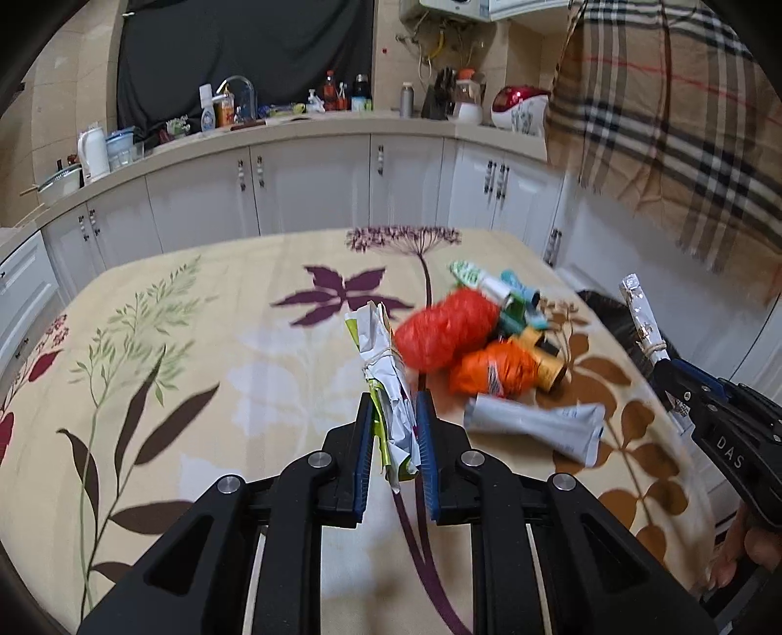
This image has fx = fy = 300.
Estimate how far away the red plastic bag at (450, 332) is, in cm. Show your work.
Actual size ≈ 3.7 cm
Opposite edges: (435, 304), (462, 354)
Apparent size = √((462 − 435)² + (354 − 304)²) = 57 px
Distance from the camera = focal length × actual size / apparent size = 300 × 3.7 / 57 = 19.5 cm
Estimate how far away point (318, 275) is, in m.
0.32
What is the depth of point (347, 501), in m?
0.06
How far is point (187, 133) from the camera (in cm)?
103.8
